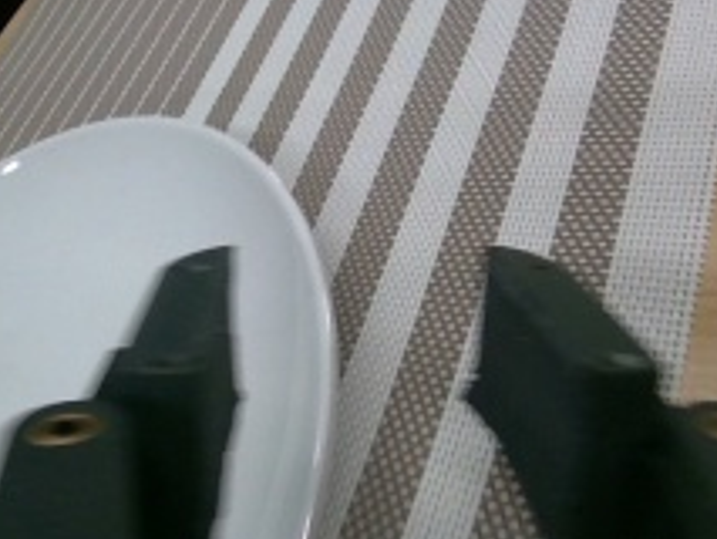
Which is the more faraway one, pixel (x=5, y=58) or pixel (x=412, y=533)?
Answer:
Pixel (x=5, y=58)
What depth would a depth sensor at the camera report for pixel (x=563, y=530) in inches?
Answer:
3.2 inches
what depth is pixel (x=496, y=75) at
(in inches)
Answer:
6.8 inches
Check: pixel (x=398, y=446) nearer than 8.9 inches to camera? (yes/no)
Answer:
Yes
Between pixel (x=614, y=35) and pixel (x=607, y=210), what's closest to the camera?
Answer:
Pixel (x=607, y=210)
